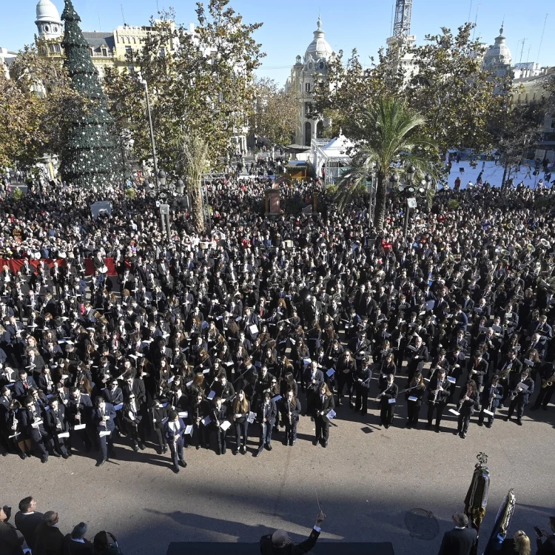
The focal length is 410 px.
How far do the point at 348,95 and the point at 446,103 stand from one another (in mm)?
6516

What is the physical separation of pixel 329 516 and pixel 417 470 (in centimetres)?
209

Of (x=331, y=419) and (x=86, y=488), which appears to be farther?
(x=331, y=419)

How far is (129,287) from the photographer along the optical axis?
15.4m

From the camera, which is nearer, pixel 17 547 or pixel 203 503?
pixel 17 547

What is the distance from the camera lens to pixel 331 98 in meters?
28.5

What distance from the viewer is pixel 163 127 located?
914 inches

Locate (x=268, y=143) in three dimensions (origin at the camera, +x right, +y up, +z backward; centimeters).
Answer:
(-148, 2342, -7088)

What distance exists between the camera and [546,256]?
16.3m

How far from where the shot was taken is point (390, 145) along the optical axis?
61.2 feet

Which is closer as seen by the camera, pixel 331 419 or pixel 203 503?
pixel 203 503

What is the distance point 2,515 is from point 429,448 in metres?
7.54

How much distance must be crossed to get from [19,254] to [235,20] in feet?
55.8

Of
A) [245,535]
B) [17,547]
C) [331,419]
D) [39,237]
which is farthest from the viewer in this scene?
[39,237]

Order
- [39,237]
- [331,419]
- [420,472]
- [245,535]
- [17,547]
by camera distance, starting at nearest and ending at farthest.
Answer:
1. [17,547]
2. [245,535]
3. [420,472]
4. [331,419]
5. [39,237]

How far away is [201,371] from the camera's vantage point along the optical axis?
953cm

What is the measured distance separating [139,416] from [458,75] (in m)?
28.4

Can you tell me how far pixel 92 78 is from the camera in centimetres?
3144

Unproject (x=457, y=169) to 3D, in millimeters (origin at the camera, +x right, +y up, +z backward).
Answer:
(22549, 13474, -50875)

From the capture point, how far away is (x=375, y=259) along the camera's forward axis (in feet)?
52.2

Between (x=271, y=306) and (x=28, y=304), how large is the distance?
786 cm

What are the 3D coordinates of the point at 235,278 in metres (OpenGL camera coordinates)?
(-1.56, -0.04, -15.20)

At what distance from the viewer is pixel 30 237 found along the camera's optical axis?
744 inches
